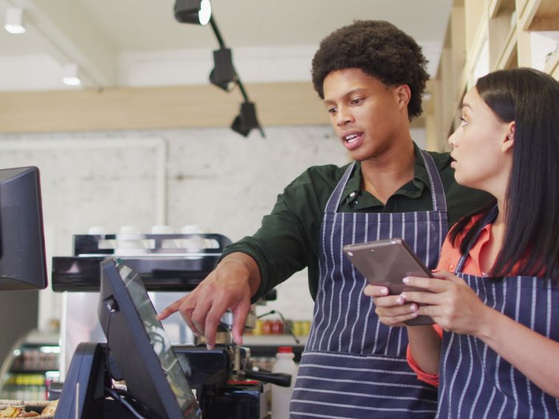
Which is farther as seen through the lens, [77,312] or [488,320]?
[77,312]

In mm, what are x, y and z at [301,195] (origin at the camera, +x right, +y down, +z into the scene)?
(56, -37, 1947)

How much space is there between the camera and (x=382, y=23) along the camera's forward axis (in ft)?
6.76

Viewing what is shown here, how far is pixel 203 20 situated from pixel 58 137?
11.3 ft

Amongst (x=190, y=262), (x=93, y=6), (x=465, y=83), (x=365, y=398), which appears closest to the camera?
(x=365, y=398)

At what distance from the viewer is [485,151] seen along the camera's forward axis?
141cm

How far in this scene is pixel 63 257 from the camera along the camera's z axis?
219 cm

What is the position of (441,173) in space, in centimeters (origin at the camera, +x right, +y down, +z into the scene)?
(41, -9, 193)

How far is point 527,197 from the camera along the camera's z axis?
132 centimetres

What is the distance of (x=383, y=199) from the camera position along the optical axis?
1.92 m

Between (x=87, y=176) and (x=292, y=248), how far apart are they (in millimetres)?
4906

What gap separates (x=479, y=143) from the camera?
4.66 ft

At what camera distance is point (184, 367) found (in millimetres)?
1603

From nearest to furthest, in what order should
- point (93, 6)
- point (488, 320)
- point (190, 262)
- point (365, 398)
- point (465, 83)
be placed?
1. point (488, 320)
2. point (365, 398)
3. point (190, 262)
4. point (465, 83)
5. point (93, 6)

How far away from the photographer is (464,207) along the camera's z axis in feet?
6.12

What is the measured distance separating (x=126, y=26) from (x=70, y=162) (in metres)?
1.28

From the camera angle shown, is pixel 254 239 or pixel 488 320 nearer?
pixel 488 320

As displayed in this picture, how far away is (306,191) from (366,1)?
13.3ft

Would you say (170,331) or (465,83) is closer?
(170,331)

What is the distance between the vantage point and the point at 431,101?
228 inches

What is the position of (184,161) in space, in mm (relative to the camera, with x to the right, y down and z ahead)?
(-819, -414, 6387)

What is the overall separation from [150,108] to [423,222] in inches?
194

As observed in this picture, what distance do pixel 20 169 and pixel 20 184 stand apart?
0.10 ft
